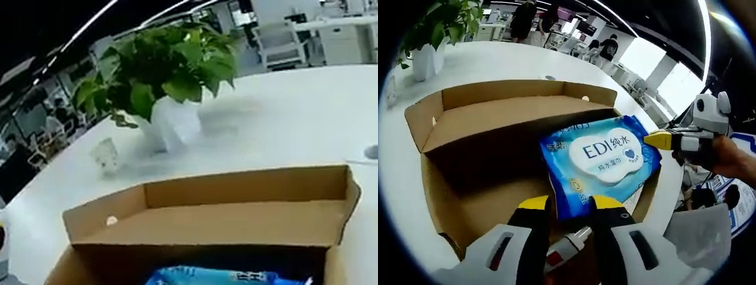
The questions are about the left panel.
Answer this for the image: point 342,40 closer to the camera than the potted plant @ 161,78? Write 1 for yes and 0 for no.

0

Give an estimate of the distance between point 187,193 and point 89,87. Answer in centimetres.

I get 38.4 centimeters.

What's the distance from my viewpoint to point 270,45? Answer in centimetres.

I'd say 308.4 centimeters.

Distance of point 187,193 from the lens? Answer in centimetres.

Estimated at 39.1 centimeters.

